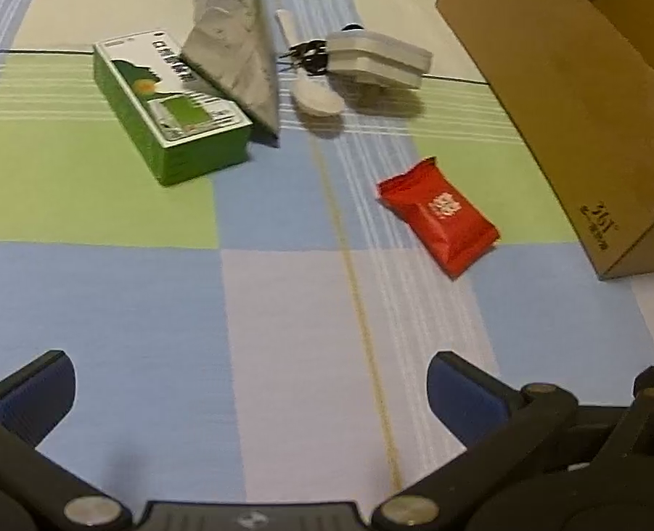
Between the spot at pixel column 448, row 274 and the spot at pixel column 56, row 200, the more distant from the lens is the spot at pixel column 448, row 274.
The brown cardboard box at column 576, row 101 sits 35.0 cm from the camera.
The distance between the lens and the green box at column 171, row 104 is 28.8 cm.
The depth of the spot at pixel column 212, row 160 is 29.8 cm.
The range from the camera to the white spoon at column 313, row 90 is 35.9 cm.
